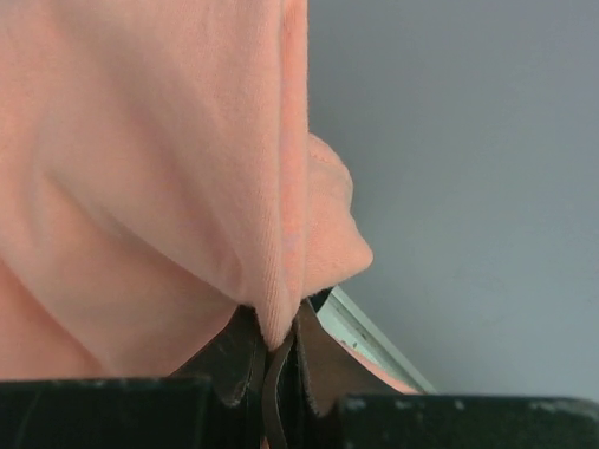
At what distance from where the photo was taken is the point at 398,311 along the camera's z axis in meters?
0.378

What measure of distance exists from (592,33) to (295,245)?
6.88 inches

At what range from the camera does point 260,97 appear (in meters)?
0.124

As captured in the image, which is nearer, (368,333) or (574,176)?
(574,176)

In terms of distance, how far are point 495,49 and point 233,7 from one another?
0.480 feet

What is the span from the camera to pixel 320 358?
88 millimetres

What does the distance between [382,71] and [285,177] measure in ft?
0.517

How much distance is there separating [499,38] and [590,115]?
0.187ft

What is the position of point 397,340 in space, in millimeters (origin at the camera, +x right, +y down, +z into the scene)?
(84, 100, 398)

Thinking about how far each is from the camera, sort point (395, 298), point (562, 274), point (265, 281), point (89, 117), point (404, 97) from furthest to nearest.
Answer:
point (395, 298)
point (562, 274)
point (404, 97)
point (89, 117)
point (265, 281)

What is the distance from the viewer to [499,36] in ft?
0.729

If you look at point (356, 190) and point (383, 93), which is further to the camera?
point (356, 190)

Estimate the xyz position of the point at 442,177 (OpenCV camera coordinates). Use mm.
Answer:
(86, -28, 285)

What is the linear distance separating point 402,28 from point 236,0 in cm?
13.1

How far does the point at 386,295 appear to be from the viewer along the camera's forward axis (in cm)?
37.3

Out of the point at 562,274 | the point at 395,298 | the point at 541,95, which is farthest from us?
the point at 395,298

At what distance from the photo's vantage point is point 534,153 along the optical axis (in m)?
0.250

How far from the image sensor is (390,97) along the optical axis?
26.7cm

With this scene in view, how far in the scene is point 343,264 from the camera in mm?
138

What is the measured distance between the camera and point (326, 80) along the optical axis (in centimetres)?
27.8

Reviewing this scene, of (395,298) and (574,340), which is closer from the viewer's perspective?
(574,340)

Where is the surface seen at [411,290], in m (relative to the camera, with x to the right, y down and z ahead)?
(0.086, 0.051, 0.358)

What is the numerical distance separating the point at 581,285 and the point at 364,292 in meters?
0.153
